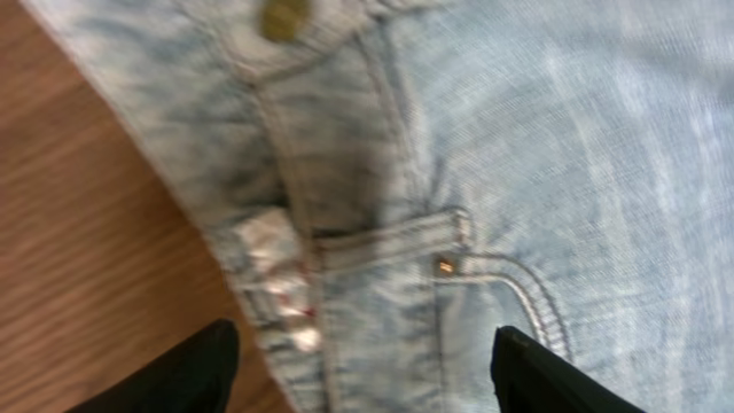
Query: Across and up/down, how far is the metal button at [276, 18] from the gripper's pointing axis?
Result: 29 millimeters left and 74 millimeters up
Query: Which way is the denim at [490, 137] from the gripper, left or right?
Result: right
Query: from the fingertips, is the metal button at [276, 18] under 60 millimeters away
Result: no
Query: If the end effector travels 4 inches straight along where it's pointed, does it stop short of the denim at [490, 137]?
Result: no
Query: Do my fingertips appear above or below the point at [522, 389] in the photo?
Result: above
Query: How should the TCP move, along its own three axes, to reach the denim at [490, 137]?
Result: 44 millimeters right, 36 millimeters up and 60 millimeters forward
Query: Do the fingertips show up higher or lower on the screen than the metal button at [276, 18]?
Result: lower
